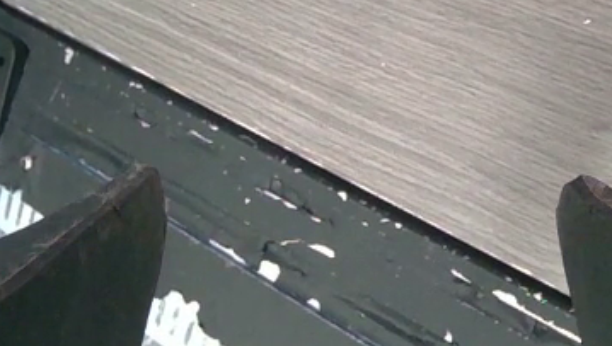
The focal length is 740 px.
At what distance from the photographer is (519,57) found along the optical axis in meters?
0.300

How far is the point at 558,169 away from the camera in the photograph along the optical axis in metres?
0.297

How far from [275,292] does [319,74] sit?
11.1 centimetres

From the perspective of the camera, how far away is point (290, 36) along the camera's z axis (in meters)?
0.359

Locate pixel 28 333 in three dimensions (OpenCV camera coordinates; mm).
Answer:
(-34, 20, 97)

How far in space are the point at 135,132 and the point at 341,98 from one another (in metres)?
0.133

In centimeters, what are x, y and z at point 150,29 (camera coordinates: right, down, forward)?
(-8.4, -7.9, 40.7)

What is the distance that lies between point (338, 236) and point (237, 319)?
75 mm

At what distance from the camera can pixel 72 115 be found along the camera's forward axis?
0.444 meters

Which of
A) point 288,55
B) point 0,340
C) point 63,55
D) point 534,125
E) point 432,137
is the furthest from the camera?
point 63,55

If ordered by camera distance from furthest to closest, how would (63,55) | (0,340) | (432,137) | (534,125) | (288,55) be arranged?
(63,55), (288,55), (432,137), (534,125), (0,340)

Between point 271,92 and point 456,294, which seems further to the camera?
point 271,92

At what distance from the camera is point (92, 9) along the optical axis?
429 mm

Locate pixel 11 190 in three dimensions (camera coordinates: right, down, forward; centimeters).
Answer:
(-18.0, 0.9, 47.6)

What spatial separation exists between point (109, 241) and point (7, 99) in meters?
0.378

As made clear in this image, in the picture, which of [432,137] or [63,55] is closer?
[432,137]

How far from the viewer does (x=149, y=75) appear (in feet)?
1.349

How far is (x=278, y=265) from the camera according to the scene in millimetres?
378

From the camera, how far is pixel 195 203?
1.320ft

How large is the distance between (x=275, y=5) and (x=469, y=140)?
11.9cm

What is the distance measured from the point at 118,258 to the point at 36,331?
30mm

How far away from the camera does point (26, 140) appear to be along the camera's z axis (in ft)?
1.522

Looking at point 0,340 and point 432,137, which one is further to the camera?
point 432,137
